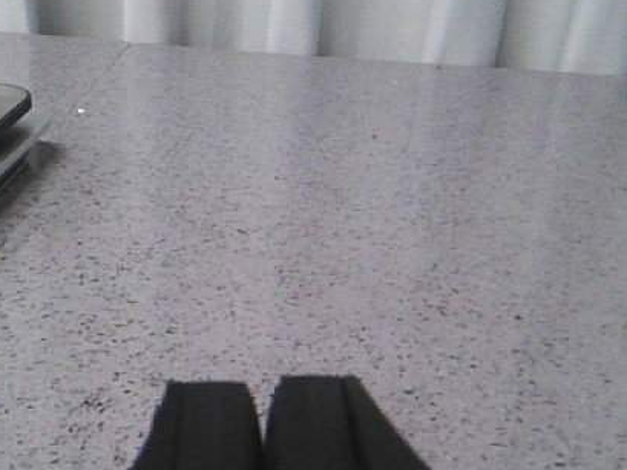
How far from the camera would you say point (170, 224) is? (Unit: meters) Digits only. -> 0.358
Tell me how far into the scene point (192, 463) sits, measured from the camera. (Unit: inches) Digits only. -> 3.3
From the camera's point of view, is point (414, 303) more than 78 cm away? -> No.
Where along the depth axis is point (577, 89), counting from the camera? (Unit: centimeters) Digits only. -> 64.4
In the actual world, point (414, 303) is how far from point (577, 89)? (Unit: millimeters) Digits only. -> 400
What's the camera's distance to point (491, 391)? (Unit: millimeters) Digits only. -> 269
